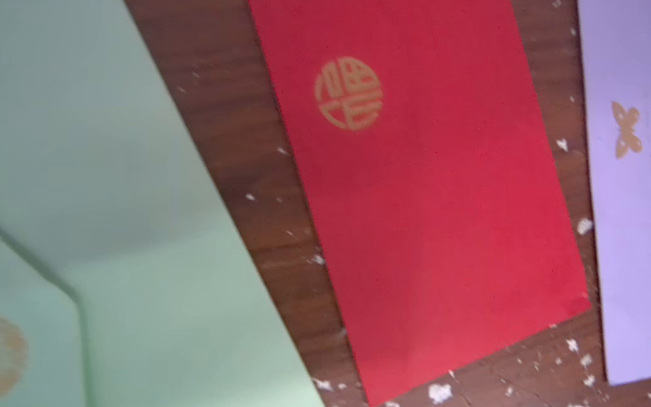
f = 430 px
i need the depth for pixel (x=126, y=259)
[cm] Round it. Roughly 16cm.
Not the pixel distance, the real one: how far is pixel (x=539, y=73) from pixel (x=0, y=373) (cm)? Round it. Roughly 23cm.
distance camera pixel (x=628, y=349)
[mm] Roughly 177mm.
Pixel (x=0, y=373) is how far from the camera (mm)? Roughly 149mm.
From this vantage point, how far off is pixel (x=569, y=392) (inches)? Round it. Roughly 7in.
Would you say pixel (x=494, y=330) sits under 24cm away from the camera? Yes.
